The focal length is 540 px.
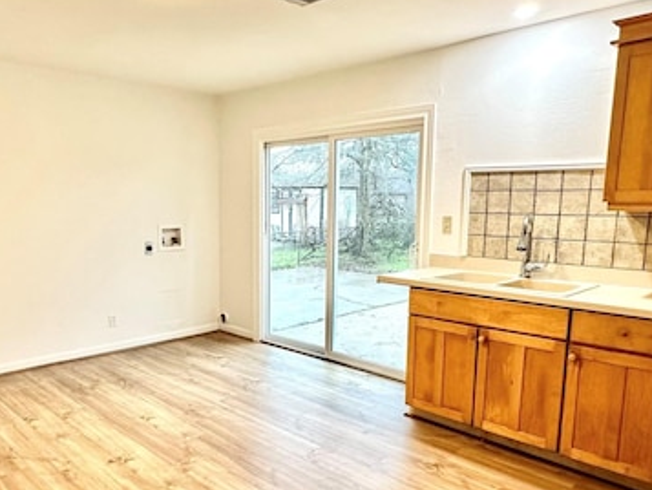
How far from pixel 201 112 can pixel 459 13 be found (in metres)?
2.87

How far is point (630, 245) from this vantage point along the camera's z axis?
315 cm

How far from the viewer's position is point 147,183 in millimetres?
4838

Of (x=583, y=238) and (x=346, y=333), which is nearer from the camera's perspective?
(x=583, y=238)

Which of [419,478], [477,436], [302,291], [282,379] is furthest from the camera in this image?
[302,291]

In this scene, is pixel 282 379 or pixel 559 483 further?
pixel 282 379

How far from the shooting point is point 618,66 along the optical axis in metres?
2.91

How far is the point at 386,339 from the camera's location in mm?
4447

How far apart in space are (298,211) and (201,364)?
1.65 meters

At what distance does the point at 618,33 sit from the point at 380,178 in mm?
1748

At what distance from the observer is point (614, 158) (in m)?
2.94

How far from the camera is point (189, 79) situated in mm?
4660

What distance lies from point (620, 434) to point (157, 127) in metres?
4.20

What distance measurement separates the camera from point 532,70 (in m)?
3.48

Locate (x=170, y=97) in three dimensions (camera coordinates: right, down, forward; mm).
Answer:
(-1481, -1364, 5008)

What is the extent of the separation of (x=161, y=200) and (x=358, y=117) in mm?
1992

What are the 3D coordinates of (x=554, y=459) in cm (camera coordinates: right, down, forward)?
(120, 116, 299)

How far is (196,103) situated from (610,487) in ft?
14.6

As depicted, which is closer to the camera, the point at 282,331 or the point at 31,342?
the point at 31,342

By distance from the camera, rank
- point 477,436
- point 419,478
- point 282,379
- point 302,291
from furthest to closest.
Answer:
point 302,291, point 282,379, point 477,436, point 419,478

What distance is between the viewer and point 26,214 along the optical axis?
4.03 m

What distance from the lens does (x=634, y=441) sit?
8.67 feet

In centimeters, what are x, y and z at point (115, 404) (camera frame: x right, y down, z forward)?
(-144, 109, 345)
